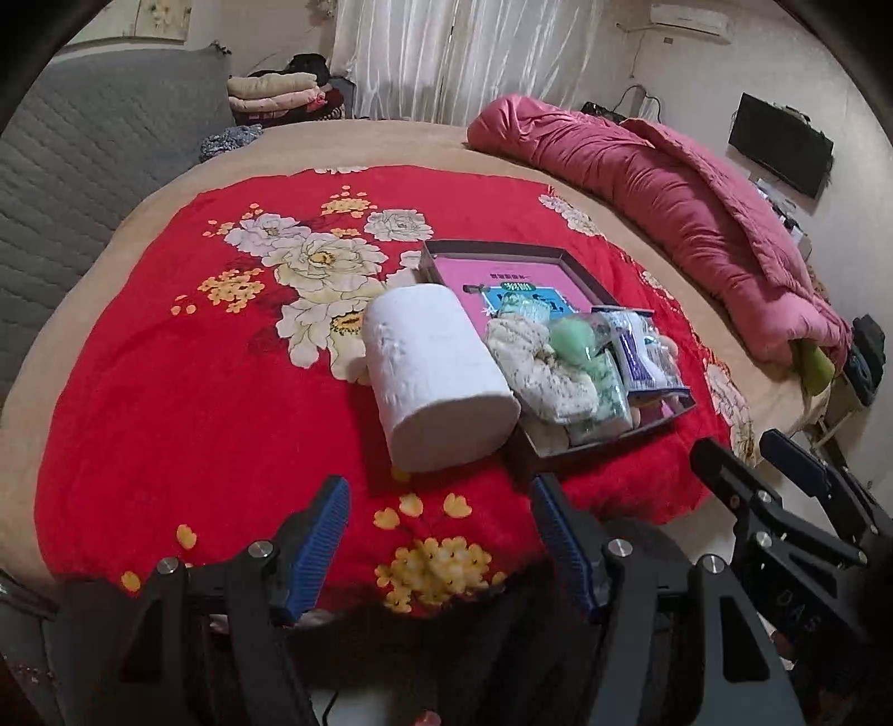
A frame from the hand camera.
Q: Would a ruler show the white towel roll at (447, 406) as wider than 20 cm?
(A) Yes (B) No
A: B
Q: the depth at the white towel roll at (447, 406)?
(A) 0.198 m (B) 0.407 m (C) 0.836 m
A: A
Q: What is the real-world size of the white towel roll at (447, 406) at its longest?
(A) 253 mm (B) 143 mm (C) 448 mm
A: B
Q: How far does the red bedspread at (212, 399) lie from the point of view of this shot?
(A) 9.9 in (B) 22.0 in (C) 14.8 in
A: A
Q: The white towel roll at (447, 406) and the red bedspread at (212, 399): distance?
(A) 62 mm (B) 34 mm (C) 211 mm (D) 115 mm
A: C
